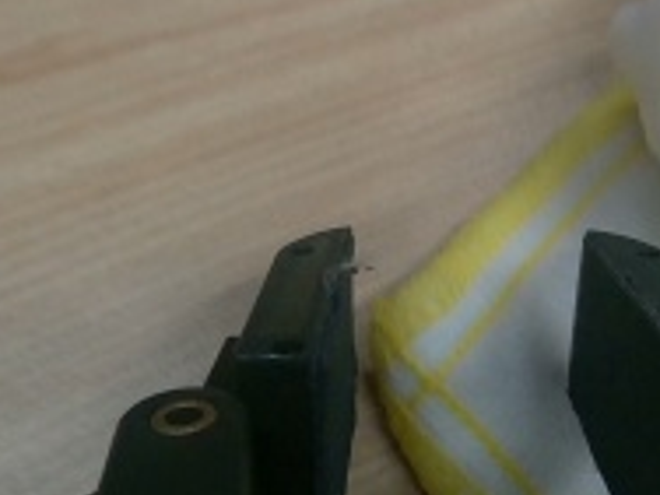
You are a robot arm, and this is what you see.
How far is the point at (563, 128) to the point at (559, 405)? (in millimetres) A rough figure will do. Format: JSON Answer: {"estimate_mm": 52}
How far is the point at (398, 43) to the point at (26, 26)? (in millimetres) A rough figure will do. Format: JSON Answer: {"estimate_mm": 68}
How far is the point at (152, 310) to the point at (545, 335)? (in millimetres) A rough figure will do. Format: JSON Answer: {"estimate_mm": 60}
depth from camera for the point at (26, 26)
(in millimetres) A rough figure will do. Format: JSON Answer: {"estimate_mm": 146}
Where along the depth axis is the point at (545, 335), counting from the camera? (in millimetres) A rough figure will do. Format: JSON Answer: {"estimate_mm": 115}
For this image, determine the depth of the point at (152, 310). (in millimetres) A rough figure will do. Format: JSON Answer: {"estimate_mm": 118}
